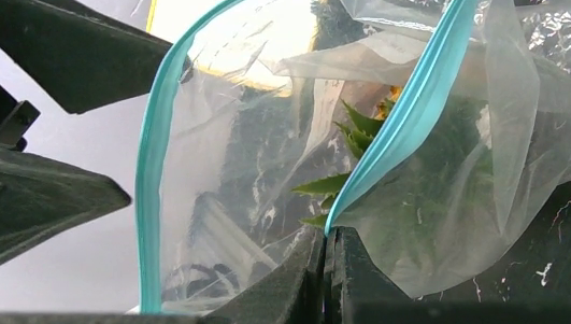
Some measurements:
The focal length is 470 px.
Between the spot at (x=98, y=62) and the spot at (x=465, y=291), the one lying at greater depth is the spot at (x=465, y=291).
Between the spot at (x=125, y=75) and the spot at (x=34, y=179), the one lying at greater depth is the spot at (x=125, y=75).
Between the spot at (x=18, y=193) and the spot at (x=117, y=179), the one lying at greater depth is the spot at (x=117, y=179).
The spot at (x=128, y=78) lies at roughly 21.8 centimetres from the camera.
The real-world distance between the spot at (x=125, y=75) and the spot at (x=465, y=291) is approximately 26.8 centimetres.
